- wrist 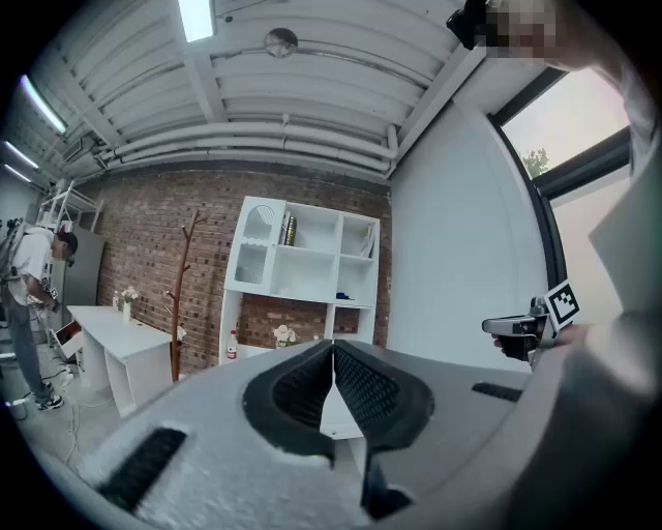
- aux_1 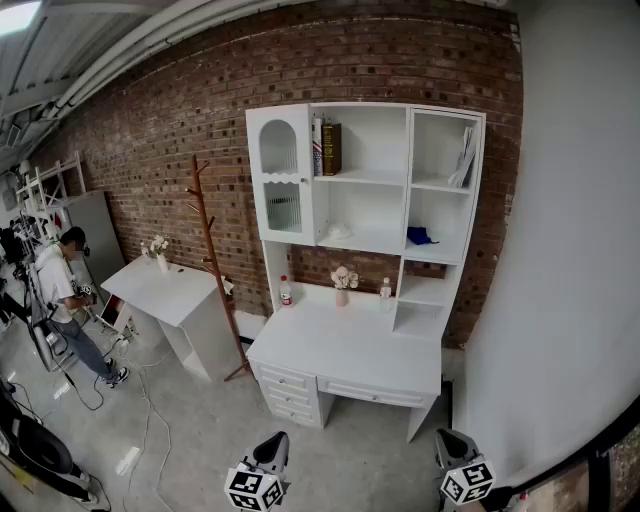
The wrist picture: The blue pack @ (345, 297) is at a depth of 1.104 m.
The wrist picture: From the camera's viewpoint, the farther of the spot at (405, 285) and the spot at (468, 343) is the spot at (405, 285).
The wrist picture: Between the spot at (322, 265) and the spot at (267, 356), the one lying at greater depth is the spot at (322, 265).
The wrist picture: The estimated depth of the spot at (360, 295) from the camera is 1.236 m.
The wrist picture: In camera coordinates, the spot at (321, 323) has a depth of 1.249 m.
